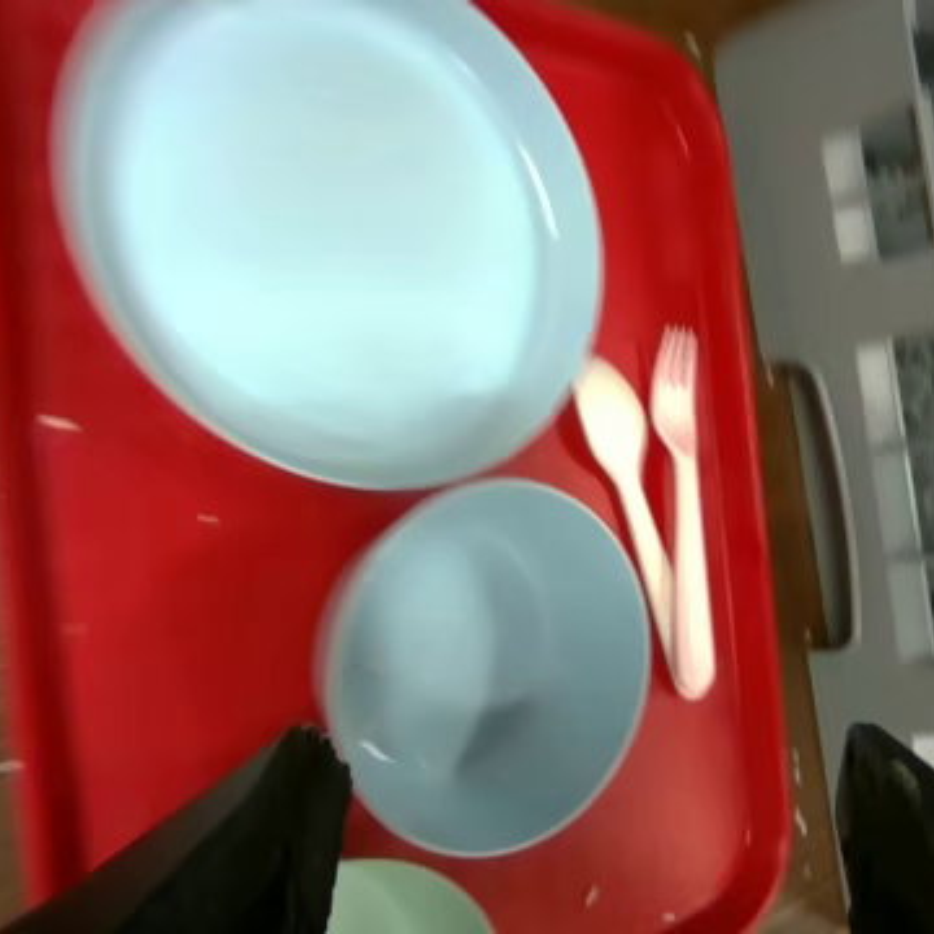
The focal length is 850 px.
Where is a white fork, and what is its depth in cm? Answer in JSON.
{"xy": [675, 364], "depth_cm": 38.0}
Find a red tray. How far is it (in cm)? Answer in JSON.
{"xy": [172, 548], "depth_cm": 25.6}
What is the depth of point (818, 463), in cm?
42.7
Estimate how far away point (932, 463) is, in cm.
37.8
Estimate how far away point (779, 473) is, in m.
0.432
